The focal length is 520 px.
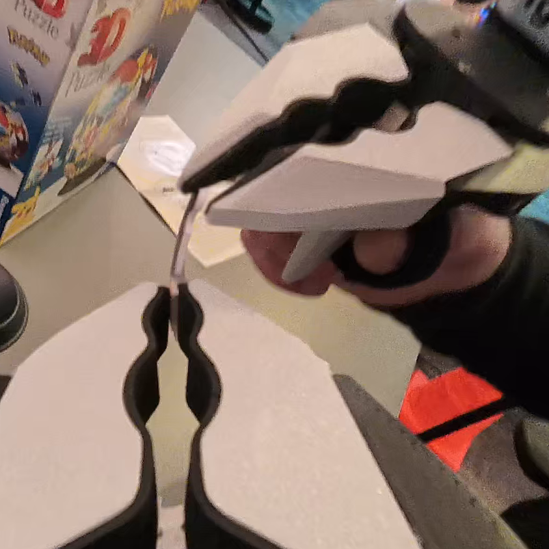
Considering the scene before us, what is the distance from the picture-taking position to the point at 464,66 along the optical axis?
0.635 feet

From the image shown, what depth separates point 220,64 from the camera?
2.891 feet

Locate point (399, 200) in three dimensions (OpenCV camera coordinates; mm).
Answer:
(29, -18, 144)

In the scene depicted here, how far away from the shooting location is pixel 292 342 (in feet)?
0.34

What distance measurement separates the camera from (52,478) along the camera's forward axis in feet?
0.22

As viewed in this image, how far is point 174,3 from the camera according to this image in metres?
0.39

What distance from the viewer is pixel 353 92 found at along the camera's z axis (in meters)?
0.17

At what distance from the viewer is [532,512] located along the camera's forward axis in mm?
356

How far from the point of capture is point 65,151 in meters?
0.36

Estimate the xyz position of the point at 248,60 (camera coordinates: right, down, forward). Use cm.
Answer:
(-5.9, -37.2, 97.5)

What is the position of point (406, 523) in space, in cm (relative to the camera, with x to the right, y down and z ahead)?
(1.6, 3.3, 7.0)

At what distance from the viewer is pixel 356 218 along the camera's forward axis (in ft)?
0.47
